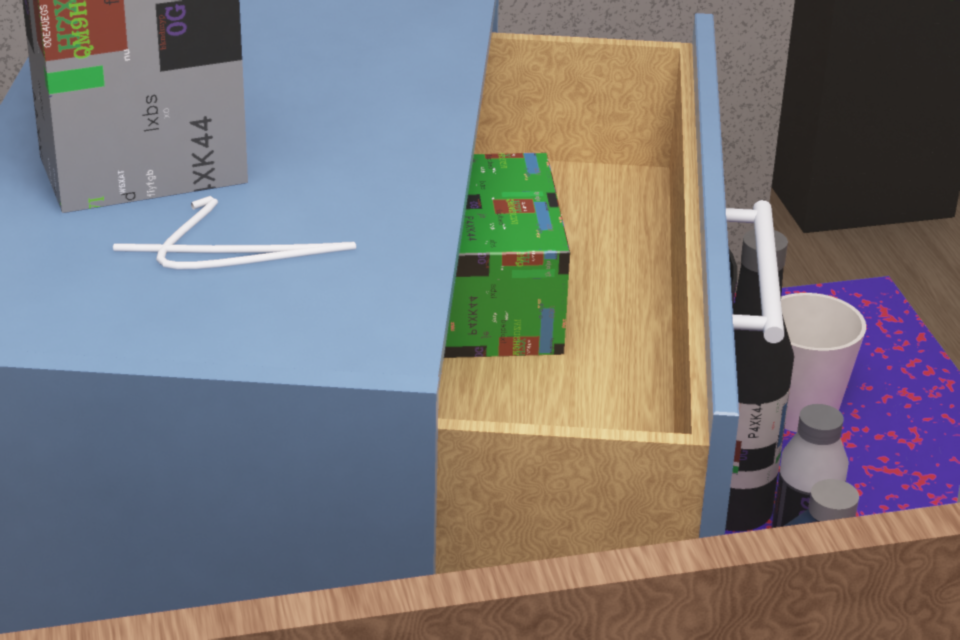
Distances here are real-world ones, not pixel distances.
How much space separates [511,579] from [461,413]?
27.8 cm

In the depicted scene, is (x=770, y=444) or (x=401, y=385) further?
(x=770, y=444)

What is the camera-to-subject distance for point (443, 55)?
1.186 meters

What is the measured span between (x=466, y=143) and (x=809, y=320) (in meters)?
0.537

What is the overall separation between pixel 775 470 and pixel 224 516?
58.0 centimetres

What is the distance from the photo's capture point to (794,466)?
4.474 ft

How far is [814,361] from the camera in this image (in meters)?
1.490

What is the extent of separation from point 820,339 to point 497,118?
0.380m

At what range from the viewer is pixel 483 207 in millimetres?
1145

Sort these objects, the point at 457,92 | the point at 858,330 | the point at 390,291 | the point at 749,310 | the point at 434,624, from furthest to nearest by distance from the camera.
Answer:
the point at 858,330 → the point at 749,310 → the point at 457,92 → the point at 390,291 → the point at 434,624

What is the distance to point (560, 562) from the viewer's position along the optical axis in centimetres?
83.7

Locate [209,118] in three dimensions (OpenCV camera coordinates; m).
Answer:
(-0.140, -0.104, 1.025)

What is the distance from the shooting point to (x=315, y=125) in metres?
1.110

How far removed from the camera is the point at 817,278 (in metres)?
3.438

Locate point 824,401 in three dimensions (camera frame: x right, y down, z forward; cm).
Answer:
(26.5, 6.3, 152.0)

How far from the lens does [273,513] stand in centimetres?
94.9

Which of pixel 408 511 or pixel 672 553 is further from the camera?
pixel 408 511
